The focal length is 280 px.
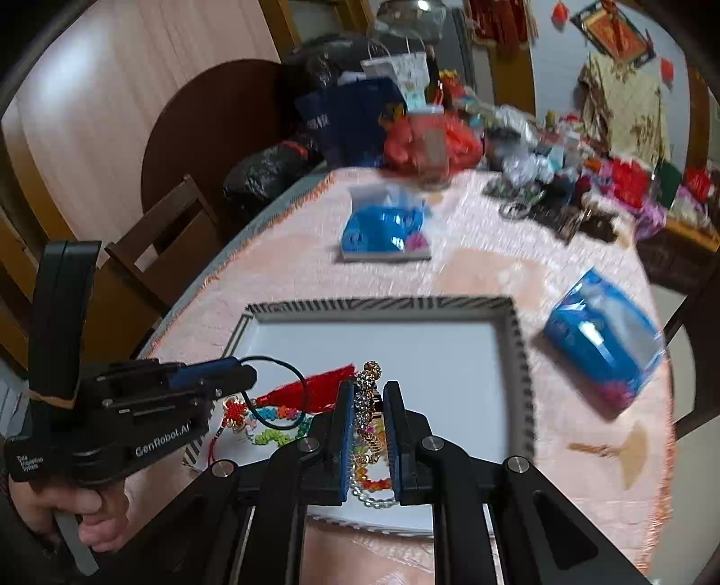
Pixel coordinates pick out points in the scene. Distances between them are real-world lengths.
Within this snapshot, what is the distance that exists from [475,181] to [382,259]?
1.041ft

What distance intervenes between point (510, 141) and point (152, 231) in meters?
1.003

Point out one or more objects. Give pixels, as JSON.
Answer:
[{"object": "gold rhinestone-studded chain bracelet", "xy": [368, 392]}]

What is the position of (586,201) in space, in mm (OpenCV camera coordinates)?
(378, -198, 322)

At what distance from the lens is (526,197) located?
0.404 m

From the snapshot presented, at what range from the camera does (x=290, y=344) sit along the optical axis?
0.338 meters

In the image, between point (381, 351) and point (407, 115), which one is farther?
point (407, 115)

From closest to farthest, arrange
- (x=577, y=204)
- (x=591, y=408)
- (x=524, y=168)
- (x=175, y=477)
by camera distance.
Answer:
(x=591, y=408) < (x=175, y=477) < (x=577, y=204) < (x=524, y=168)

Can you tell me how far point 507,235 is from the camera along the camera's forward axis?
0.381 metres

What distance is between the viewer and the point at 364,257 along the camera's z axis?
405 mm

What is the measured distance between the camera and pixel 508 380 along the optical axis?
0.240m

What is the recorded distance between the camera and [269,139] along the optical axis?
1.041 meters

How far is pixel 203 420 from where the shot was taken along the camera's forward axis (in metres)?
0.119

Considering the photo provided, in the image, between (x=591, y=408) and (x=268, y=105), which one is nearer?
(x=591, y=408)

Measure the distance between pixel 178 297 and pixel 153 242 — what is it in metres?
0.211

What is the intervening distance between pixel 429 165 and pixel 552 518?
23.69 inches

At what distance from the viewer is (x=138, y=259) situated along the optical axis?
649mm

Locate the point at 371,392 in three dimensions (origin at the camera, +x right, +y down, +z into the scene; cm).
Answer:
(0.4, 3.3, 12.2)
